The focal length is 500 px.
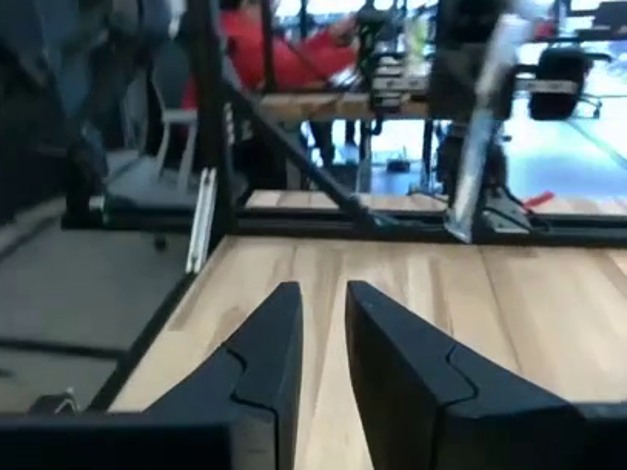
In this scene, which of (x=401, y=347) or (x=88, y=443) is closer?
(x=88, y=443)

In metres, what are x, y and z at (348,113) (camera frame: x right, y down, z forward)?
(0.115, -0.403, 1.658)

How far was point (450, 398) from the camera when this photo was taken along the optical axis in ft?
0.20

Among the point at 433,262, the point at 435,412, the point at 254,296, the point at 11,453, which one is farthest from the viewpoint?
the point at 433,262

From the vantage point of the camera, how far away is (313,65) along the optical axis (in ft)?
5.89

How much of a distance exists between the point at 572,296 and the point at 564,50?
292 millimetres

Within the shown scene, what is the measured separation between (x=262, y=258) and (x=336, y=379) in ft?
0.84

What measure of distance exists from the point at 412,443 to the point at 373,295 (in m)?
0.03

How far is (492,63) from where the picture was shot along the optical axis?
0.40 meters

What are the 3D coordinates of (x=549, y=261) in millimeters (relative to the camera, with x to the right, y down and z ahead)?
(303, 33, 664)

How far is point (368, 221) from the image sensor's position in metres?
0.73

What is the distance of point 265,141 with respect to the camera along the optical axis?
711mm

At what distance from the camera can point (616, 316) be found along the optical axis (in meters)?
0.56

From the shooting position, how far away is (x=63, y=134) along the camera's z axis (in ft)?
2.39

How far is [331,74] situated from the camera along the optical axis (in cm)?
182.3

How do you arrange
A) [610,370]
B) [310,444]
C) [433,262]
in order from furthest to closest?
1. [433,262]
2. [610,370]
3. [310,444]

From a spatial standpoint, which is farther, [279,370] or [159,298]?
[159,298]

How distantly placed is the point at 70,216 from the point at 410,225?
1.770ft

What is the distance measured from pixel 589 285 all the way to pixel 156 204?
0.64m

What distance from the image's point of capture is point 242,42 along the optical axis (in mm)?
1836

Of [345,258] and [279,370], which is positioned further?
[345,258]

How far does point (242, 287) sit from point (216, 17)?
0.35 m

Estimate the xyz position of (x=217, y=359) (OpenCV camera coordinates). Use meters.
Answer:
(-0.013, 0.017, 0.070)
